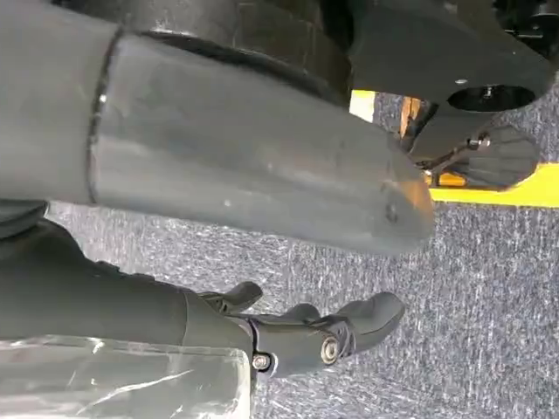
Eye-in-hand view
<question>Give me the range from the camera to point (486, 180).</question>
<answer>58.7 cm.</answer>
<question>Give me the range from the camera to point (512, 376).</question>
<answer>56.4 cm.</answer>
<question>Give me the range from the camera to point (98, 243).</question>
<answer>124.5 cm.</answer>
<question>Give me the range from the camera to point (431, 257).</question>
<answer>65.5 cm.</answer>
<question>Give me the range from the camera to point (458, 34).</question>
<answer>15.8 cm.</answer>
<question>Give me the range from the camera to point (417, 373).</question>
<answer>66.7 cm.</answer>
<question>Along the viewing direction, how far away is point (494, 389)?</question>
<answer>58.1 cm.</answer>
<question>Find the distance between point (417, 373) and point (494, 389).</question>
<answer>12.8 cm.</answer>
